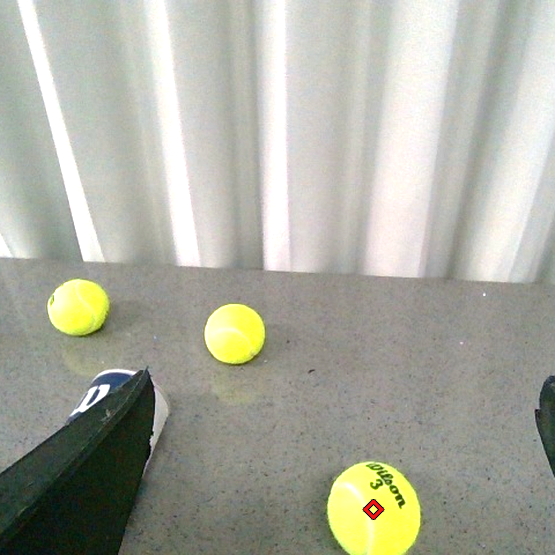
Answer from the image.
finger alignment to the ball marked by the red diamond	Right by 4 centimeters, down by 23 centimeters
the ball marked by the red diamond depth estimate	32 centimeters
